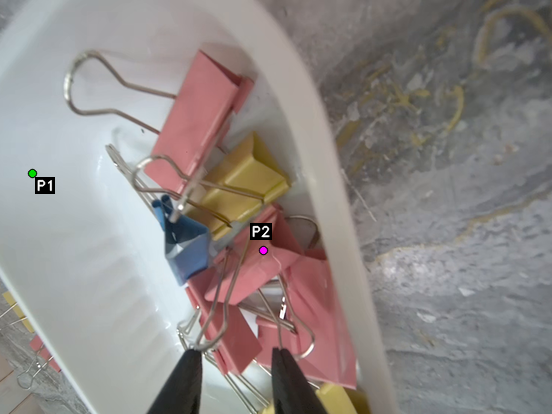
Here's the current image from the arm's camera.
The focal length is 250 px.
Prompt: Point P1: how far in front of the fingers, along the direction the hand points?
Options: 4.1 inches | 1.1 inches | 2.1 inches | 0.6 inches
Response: 2.1 inches

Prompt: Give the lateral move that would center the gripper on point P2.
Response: Right by 0.4 inches

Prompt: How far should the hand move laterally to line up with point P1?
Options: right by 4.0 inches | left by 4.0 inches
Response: left by 4.0 inches

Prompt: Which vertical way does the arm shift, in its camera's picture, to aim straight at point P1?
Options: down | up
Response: up

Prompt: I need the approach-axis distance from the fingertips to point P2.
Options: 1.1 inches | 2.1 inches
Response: 1.1 inches

